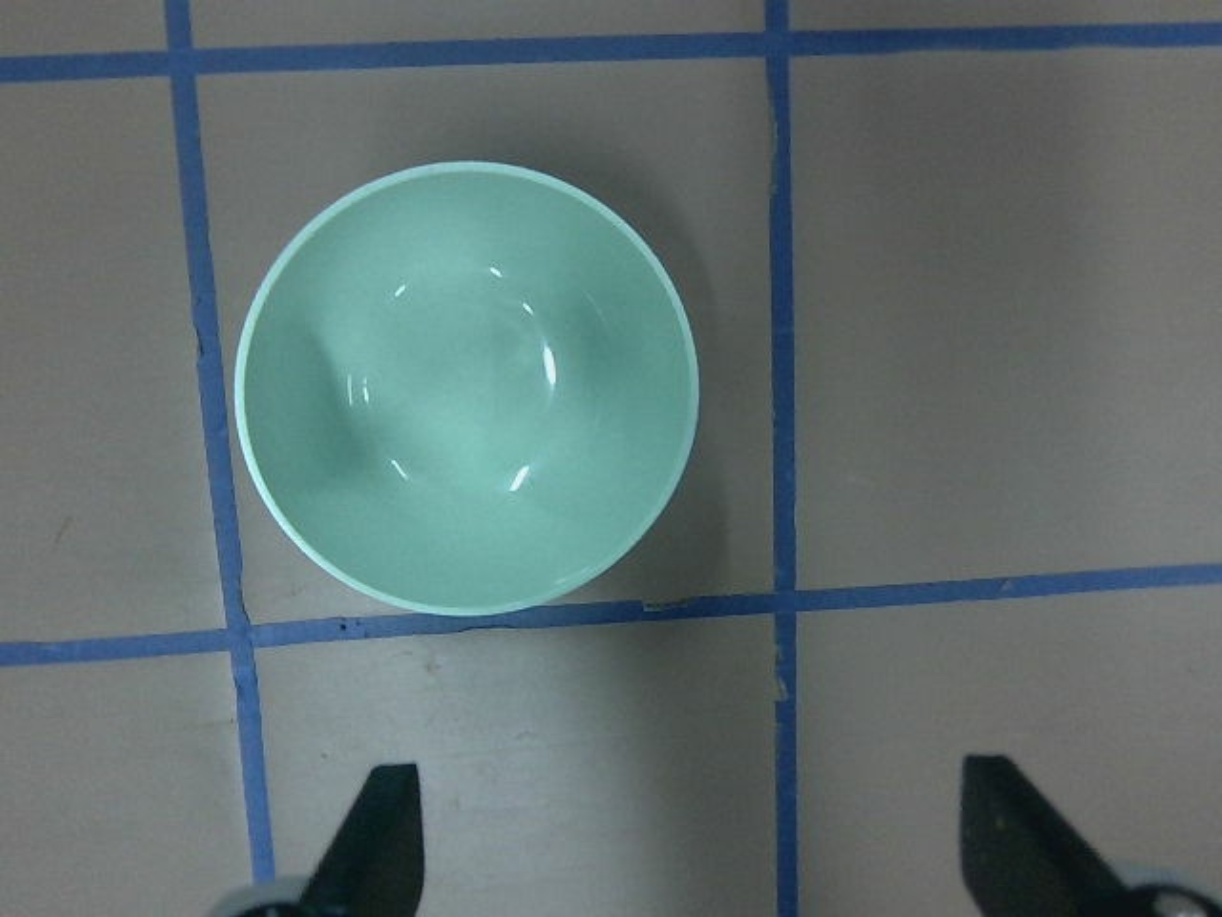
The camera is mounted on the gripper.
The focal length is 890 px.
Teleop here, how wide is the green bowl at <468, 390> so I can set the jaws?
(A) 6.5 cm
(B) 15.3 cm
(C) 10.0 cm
(B)

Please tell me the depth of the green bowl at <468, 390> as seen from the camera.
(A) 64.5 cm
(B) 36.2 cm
(B)

